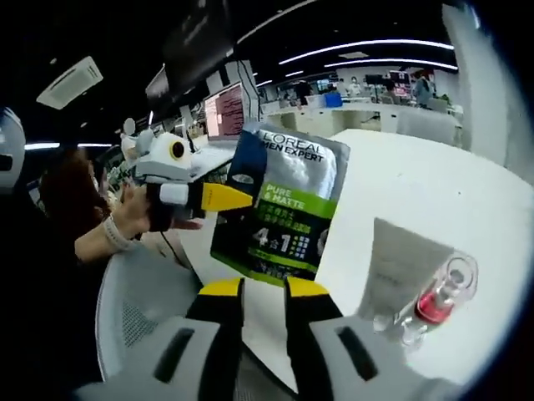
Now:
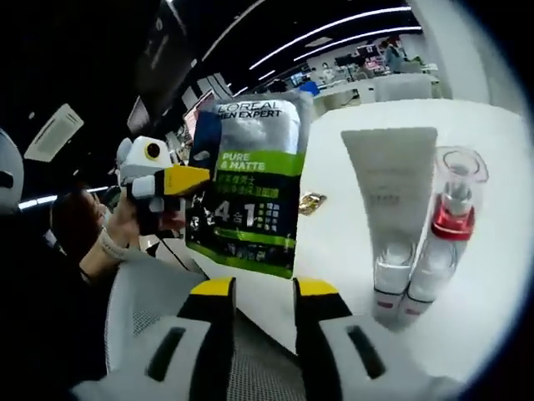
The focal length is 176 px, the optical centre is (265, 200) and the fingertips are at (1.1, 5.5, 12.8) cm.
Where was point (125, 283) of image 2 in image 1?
[119, 274]
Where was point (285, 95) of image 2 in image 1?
[328, 143]
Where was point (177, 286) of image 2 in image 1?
[169, 281]
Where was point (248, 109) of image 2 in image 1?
[293, 146]
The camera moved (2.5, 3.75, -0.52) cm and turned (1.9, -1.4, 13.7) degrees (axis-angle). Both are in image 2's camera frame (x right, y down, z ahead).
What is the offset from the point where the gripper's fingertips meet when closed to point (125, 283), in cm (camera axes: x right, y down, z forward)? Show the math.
In image 1: (119, 274)
Lens distortion: too large to triangulate
Depth by eye ~ 17.0 cm
Right of the camera ~ -19.9 cm
Down from the camera ~ 11.9 cm
From the fingertips = (right, down, depth) - fingertips = (-19.9, 11.9, 17.0) - (1.1, 5.5, 12.8) = (-21.0, 6.4, 4.2) cm
Between the fingers? no
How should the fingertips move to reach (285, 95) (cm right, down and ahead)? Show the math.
In image 1: (328, 143)
Lens distortion: too large to triangulate
Depth by eye ~ 13.6 cm
Right of the camera ~ 1.8 cm
Down from the camera ~ -9.3 cm
From the fingertips = (right, down, depth) - fingertips = (1.8, -9.3, 13.6) - (1.1, 5.5, 12.8) = (0.7, -14.8, 0.8) cm
Between the fingers? no
